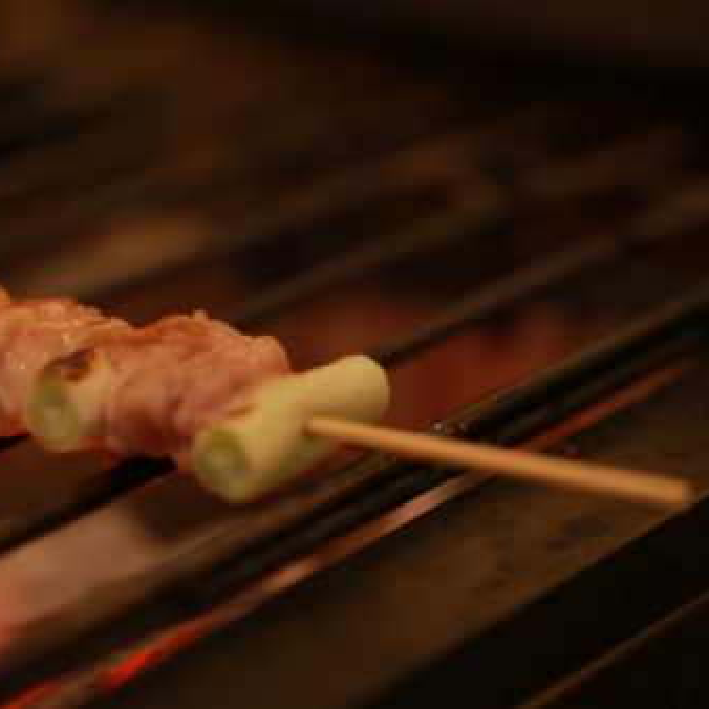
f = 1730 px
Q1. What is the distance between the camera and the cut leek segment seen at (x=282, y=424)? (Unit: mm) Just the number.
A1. 249

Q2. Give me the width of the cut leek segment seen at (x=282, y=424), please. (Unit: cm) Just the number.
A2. 1.3

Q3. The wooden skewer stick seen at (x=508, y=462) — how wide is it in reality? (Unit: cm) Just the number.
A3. 0.3

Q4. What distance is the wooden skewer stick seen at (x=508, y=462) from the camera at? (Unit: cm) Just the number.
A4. 23.4

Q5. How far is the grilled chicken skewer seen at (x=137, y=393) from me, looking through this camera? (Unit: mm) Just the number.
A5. 258

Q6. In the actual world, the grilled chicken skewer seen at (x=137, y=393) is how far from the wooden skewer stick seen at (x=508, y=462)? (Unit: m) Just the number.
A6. 0.058

